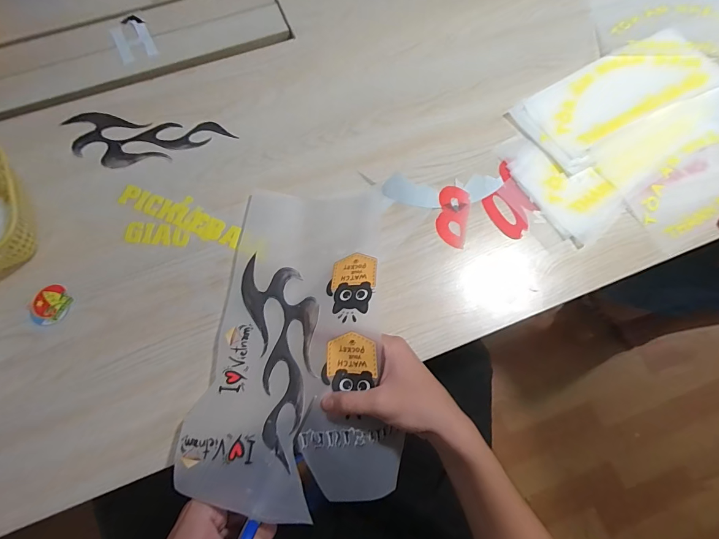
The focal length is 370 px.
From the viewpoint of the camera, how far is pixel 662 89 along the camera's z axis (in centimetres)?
54.5

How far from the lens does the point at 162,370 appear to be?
414 millimetres

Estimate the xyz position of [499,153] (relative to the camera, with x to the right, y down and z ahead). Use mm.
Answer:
(197, -163, 515)

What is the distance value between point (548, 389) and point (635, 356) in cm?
34.4

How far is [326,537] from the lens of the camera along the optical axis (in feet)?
1.646

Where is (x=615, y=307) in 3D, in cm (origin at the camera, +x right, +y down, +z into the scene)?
(78.9, 11.6, 113.0)

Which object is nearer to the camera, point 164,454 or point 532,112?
point 164,454

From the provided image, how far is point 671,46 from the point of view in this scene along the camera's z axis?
0.579 meters

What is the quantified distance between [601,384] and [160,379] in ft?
4.209

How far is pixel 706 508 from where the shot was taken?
3.599ft

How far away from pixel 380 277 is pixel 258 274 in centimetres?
14.7

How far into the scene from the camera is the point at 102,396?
0.405 m

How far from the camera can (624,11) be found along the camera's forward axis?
611 millimetres

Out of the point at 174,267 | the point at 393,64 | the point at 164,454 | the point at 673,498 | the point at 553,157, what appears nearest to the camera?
the point at 164,454

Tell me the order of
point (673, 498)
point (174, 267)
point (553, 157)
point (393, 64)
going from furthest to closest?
point (673, 498) > point (393, 64) > point (553, 157) > point (174, 267)

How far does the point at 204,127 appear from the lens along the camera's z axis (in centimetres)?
52.3

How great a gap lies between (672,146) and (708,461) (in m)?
1.164

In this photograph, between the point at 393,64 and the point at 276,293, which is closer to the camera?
the point at 276,293

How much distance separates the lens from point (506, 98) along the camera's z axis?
0.546 meters

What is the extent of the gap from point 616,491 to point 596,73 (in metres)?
1.206

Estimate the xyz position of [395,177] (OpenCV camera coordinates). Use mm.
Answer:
(49, -124, 496)

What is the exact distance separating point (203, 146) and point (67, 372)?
32.5cm

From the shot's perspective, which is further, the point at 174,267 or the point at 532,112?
the point at 532,112
